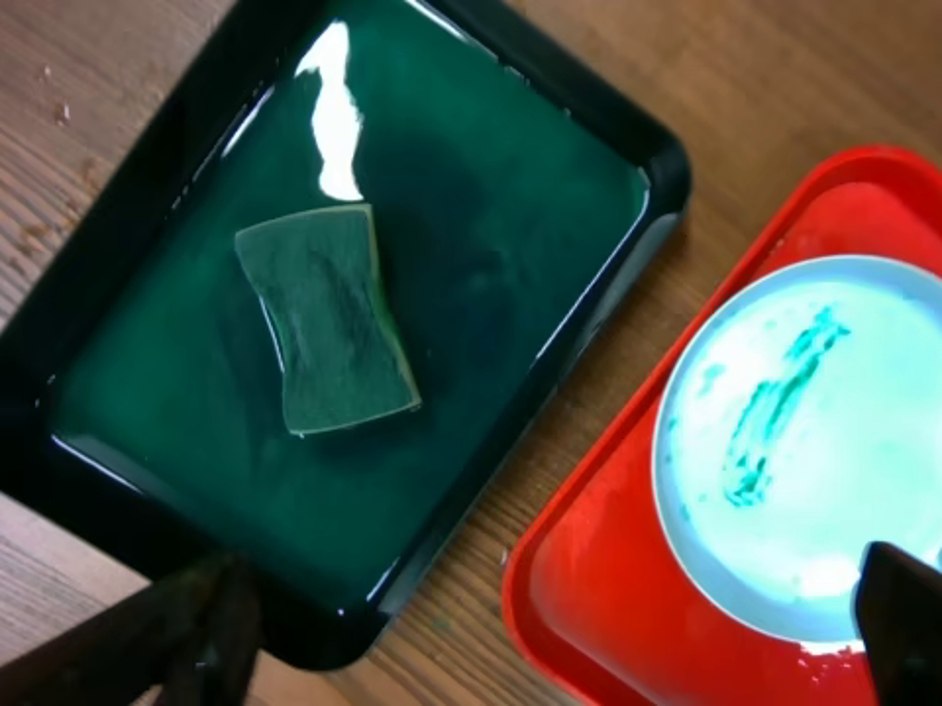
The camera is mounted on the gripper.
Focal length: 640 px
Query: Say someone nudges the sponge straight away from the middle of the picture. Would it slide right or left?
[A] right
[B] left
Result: [B] left
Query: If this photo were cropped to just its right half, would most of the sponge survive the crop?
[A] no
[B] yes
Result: [A] no
